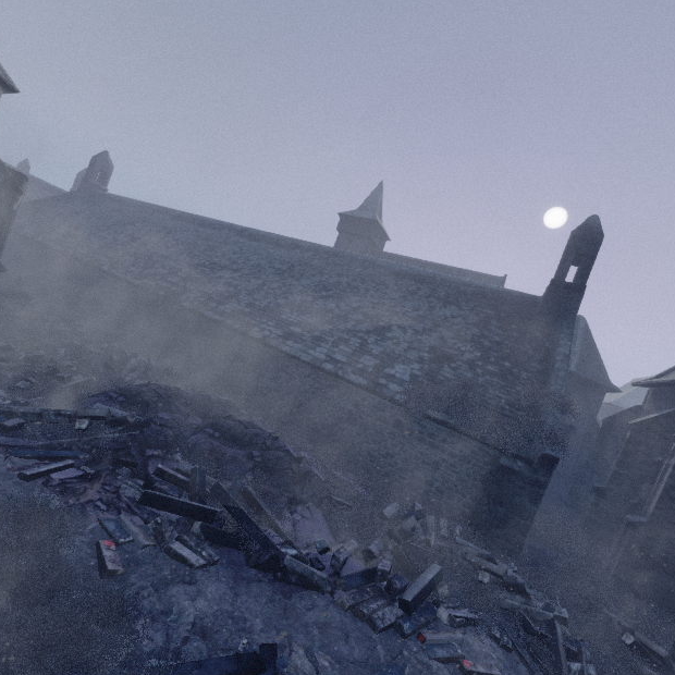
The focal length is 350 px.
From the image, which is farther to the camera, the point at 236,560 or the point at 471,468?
the point at 471,468

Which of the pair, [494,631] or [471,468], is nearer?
[494,631]

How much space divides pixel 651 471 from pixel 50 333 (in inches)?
921

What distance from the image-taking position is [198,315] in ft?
53.5

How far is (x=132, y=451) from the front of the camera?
708cm

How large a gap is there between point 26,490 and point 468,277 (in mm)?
29917

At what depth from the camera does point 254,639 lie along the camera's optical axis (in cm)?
462

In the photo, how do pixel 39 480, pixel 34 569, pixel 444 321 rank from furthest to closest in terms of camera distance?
pixel 444 321 → pixel 39 480 → pixel 34 569

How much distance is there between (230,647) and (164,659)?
0.98 meters

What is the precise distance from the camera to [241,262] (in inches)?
808

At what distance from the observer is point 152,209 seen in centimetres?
2949

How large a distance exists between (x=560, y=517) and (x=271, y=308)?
15.1 meters

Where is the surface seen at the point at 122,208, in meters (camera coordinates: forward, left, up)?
(29.81, 18.50, 11.11)

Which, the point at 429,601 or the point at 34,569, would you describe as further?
the point at 429,601

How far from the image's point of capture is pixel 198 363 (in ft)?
52.7

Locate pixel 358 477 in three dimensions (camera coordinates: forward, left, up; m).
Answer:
(10.95, -0.67, -4.39)

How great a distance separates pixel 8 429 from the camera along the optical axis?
6885 mm

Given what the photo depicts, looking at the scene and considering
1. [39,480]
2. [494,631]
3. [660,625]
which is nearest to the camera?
[39,480]

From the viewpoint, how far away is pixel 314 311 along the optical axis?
15951 mm

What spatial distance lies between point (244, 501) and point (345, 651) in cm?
323

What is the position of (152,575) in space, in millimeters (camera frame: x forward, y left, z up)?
(5004, 2662, -3431)

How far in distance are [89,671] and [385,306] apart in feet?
46.8

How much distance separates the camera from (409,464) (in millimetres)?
11281
